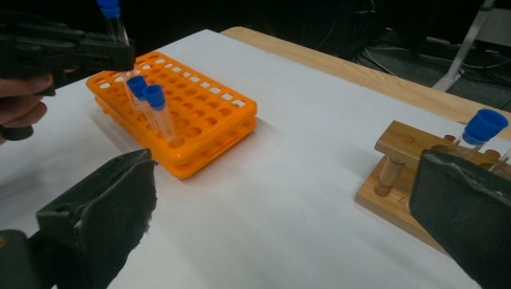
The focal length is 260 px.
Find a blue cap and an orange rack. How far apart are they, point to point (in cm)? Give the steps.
Blue cap: at (488, 122), depth ≈ 15.6 cm
Orange rack: at (211, 111), depth ≈ 30.8 cm
Offset in the image plane ≈ 19.3 cm
Depth offset = 30.8 - 15.6 = 15.2 cm
Distance = sqrt(offset in the image plane^2 + depth offset^2) = sqrt(19.3^2 + 15.2^2) = 24.6 cm
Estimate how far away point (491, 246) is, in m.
0.062
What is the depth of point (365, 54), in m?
1.774
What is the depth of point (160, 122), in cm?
24.6
